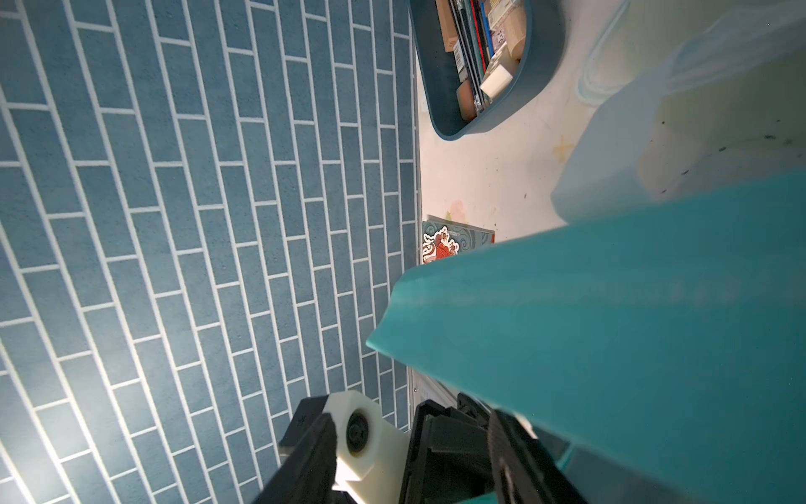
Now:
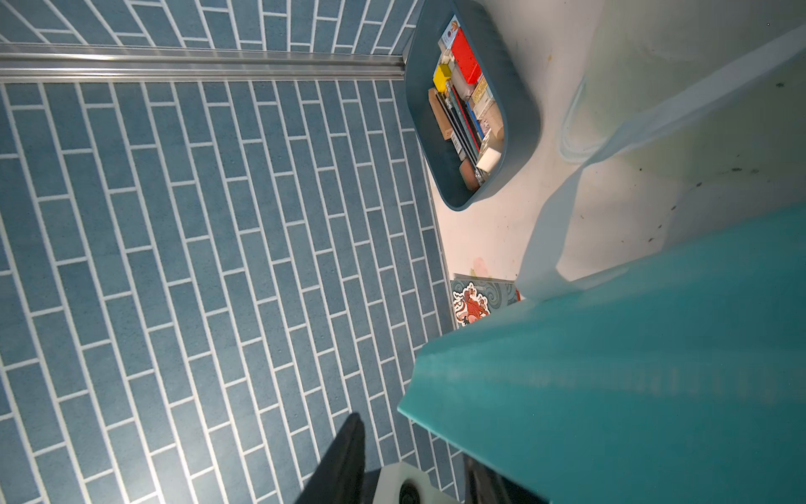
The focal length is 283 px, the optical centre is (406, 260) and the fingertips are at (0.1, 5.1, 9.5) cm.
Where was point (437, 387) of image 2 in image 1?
[415, 315]
